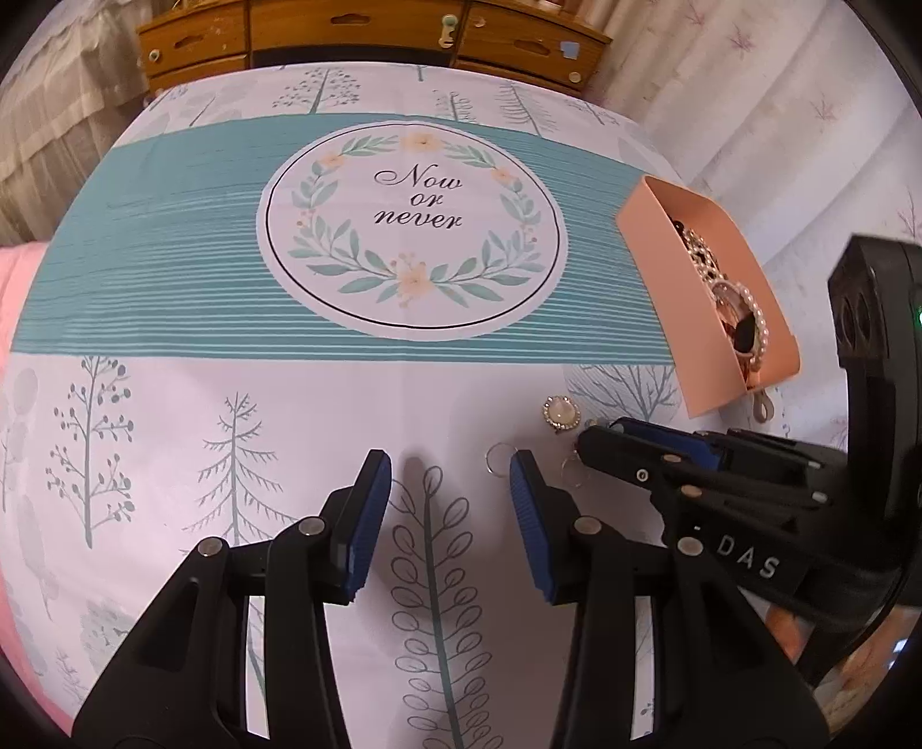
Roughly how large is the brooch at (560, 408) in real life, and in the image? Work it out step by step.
Physical size ~ 1.8 cm
Edge pixels: (559, 395), (564, 431)
Size in the image = sqrt((564 - 559)**2 + (431 - 395)**2) = 36 px
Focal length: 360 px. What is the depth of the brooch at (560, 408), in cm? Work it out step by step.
Distance from the camera = focal length * physical size / size in the image = 360 * 1.8 / 36 = 18.0 cm
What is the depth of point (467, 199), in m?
0.22
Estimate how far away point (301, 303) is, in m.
0.17
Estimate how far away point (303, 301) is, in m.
0.17
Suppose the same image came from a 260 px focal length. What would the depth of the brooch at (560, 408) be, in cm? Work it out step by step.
Distance from the camera = focal length * physical size / size in the image = 260 * 1.8 / 36 = 13.0 cm
